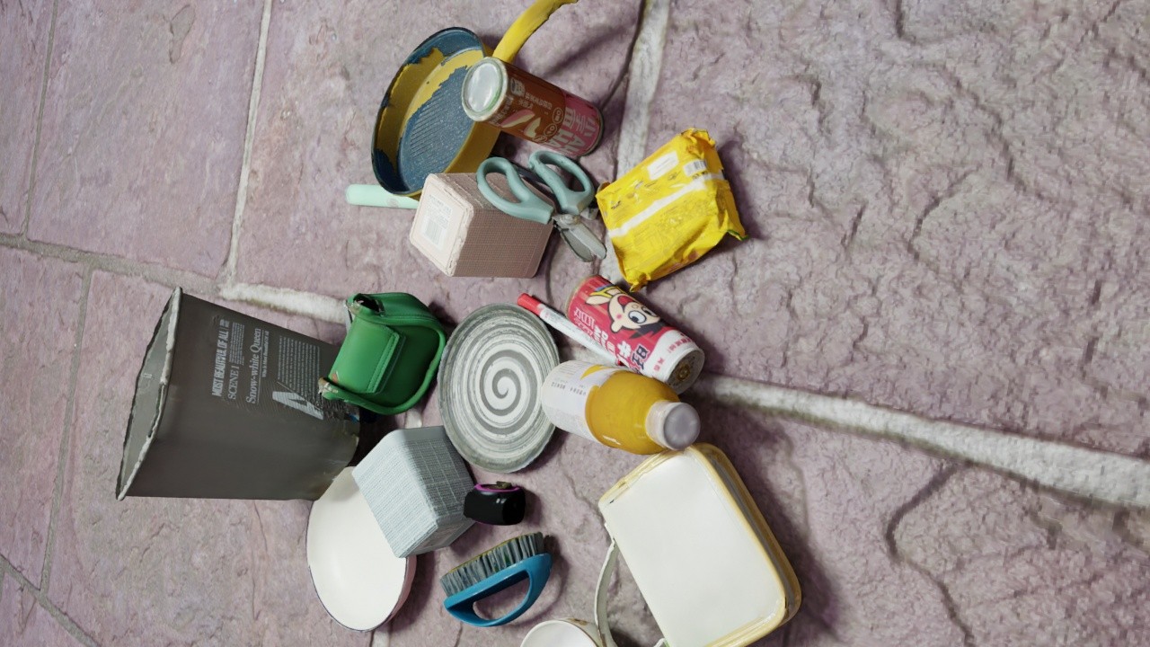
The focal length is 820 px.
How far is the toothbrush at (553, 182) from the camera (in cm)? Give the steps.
Opposite edges: (482, 194), (590, 179)
Physical size parallel to the image plane ≈ 11.4 cm
Size in the image = √((590 - 482)² + (194 - 179)²) = 109 px
Depth = focal length · physical size / size in the image = 820 · 11.4 / 109 = 85.8 cm
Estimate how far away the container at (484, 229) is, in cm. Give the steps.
Opposite edges: (410, 227), (553, 227)
Physical size parallel to the image plane ≈ 14.4 cm
Size in the image = 553 - 410 = 143 px
Depth = focal length · physical size / size in the image = 820 · 14.4 / 143 = 82.6 cm
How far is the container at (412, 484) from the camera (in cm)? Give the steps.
Opposite edges: (389, 433), (449, 545)
Physical size parallel to the image plane ≈ 13.7 cm
Size in the image = √((449 - 389)² + (545 - 433)²) = 127 px
Depth = focal length · physical size / size in the image = 820 · 13.7 / 127 = 88.5 cm
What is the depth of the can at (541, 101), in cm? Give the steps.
Opposite edges: (463, 81), (601, 137)
Physical size parallel to the image plane ≈ 14.1 cm
Size in the image = √((601 - 463)² + (137 - 81)²) = 149 px
Depth = focal length · physical size / size in the image = 820 · 14.1 / 149 = 77.6 cm
